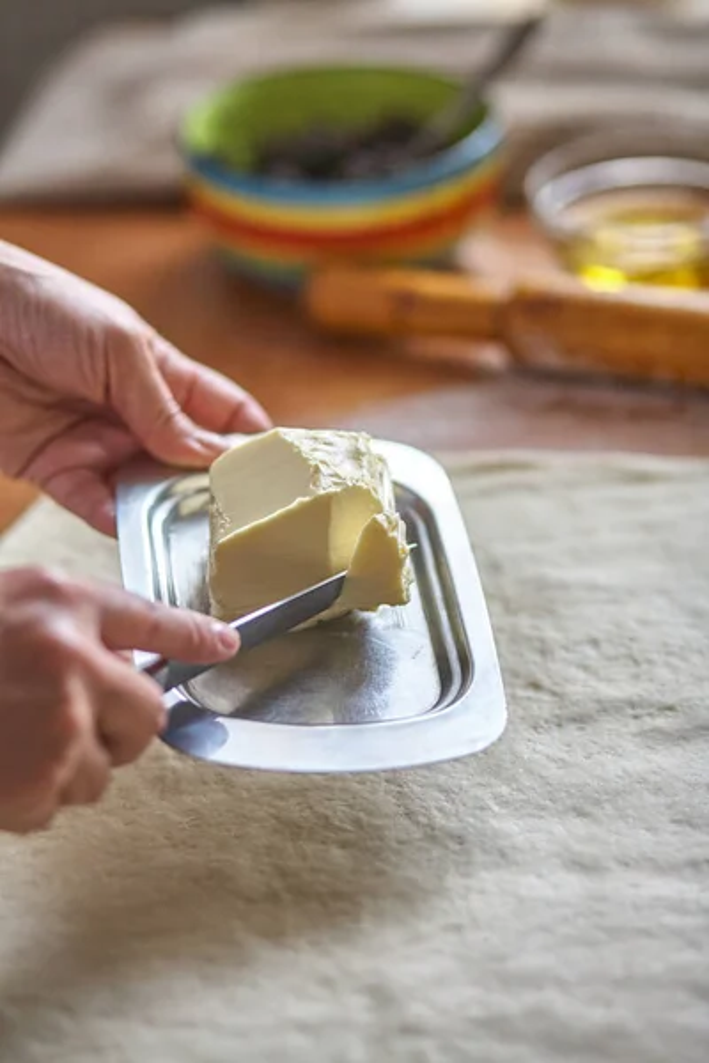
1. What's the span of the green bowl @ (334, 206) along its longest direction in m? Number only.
0.153
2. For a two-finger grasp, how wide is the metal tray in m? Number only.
0.123
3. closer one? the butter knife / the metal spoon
butter knife
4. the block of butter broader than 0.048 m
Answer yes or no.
Yes.
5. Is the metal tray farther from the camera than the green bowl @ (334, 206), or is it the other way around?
green bowl
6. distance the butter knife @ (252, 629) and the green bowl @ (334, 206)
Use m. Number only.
0.346
